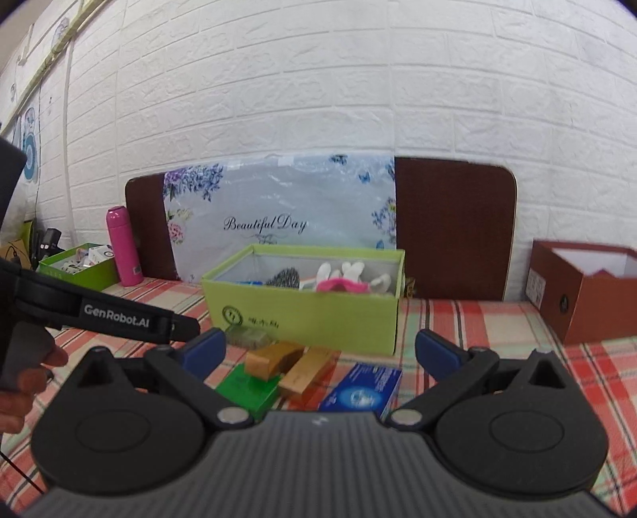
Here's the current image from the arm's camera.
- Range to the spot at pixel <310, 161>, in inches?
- 19.0 inches
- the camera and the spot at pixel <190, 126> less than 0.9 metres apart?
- yes
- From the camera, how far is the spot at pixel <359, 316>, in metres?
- 0.343 metres
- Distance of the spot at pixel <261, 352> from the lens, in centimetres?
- 31.0 centimetres
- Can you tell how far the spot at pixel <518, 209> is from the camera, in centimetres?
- 42.9 centimetres
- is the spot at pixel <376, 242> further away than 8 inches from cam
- yes
